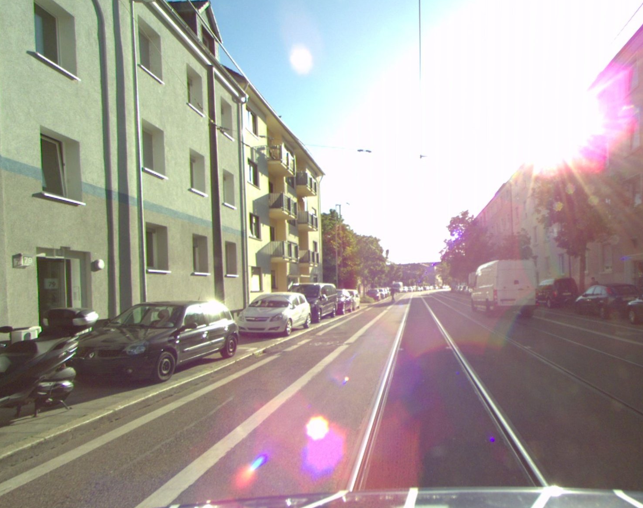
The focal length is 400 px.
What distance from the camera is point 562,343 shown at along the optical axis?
30.1 feet

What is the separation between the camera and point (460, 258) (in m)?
64.7

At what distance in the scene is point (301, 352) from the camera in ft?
37.9

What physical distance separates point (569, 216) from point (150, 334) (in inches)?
760

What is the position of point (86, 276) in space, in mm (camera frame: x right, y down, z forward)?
(-5603, 640, 11533)

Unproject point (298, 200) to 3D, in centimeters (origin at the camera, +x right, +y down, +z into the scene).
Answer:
(-137, -398, 3210)

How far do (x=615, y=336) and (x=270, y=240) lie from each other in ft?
60.3

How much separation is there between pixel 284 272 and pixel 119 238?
48.3ft

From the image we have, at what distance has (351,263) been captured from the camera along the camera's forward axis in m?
50.9

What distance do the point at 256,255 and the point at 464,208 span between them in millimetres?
52891

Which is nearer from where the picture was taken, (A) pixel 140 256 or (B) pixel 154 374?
(B) pixel 154 374

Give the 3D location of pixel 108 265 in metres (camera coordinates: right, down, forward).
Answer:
(-5.40, 0.38, 12.16)

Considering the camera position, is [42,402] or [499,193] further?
[499,193]

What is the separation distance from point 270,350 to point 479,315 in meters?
11.4

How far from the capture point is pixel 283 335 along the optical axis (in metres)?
13.8

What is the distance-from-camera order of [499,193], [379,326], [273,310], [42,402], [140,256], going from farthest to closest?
[499,193]
[379,326]
[273,310]
[140,256]
[42,402]

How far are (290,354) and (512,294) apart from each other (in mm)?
9026

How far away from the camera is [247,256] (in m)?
20.3

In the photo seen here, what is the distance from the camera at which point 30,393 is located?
584 centimetres

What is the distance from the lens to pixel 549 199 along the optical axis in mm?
18722

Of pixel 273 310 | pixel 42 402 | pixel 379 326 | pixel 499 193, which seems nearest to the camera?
pixel 42 402

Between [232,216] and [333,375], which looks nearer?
[333,375]

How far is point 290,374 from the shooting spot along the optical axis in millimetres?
8503
